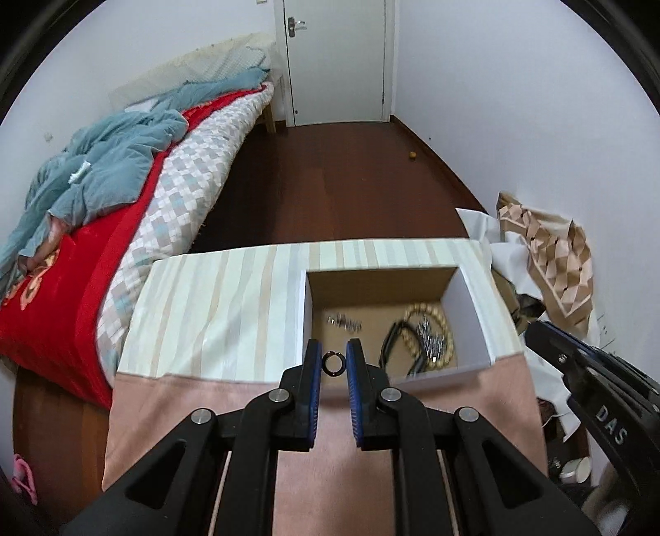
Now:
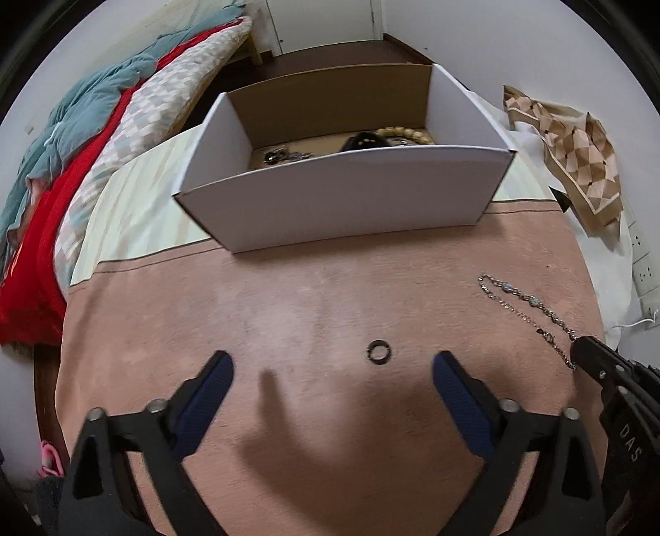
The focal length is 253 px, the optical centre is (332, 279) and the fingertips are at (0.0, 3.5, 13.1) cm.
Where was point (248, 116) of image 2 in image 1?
[317, 288]
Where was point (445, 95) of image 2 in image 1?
[460, 295]
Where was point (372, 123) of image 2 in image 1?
[403, 299]
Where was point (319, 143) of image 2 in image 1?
[365, 312]
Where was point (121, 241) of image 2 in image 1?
[194, 358]
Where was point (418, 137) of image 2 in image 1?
[435, 315]
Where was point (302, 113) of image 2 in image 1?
[357, 291]
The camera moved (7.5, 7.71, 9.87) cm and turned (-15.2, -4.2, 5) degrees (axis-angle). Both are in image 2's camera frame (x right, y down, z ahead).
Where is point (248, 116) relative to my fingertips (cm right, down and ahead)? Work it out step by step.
Match in image 1: (317, 288)
Lens distortion: too large to triangulate
Depth ≈ 17.8 cm
Right of the camera ≈ -7.3 cm
Down from the camera ≈ -14.2 cm
From the fingertips = (right, down, depth) - fingertips = (-7.3, -14.2, 17.8) - (0.0, 3.5, 13.1) = (-7.3, -17.7, 4.7) cm
Would the fingertips close on that exact spot? no
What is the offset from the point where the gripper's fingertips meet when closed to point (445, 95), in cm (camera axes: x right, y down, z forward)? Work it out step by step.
Match in image 1: (460, 295)
Lens distortion: too large to triangulate
Depth ≈ 13.9 cm
Right of the camera ≈ 8.6 cm
Down from the camera ≈ -13.9 cm
From the fingertips = (right, down, depth) - fingertips = (8.6, -13.9, 13.9) - (0.0, 3.5, 13.1) = (8.6, -17.4, 0.8) cm
Would the fingertips close on that exact spot? no
